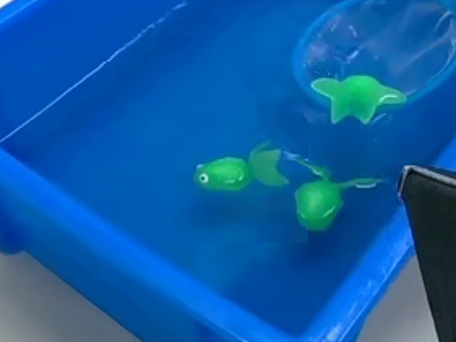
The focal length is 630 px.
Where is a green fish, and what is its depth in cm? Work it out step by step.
Pixel: (359, 96)
Opposite edges: (326, 98), (406, 98)
Apparent size = 406 - 326 = 80 px
Actual size ≈ 3.1 cm
Distance from the camera = focal length * actual size / apparent size = 630 * 3.1 / 80 = 24.4 cm
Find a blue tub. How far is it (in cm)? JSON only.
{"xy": [137, 70], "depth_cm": 30.1}
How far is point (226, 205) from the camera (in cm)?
24.4
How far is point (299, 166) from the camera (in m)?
0.248
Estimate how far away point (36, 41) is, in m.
0.259
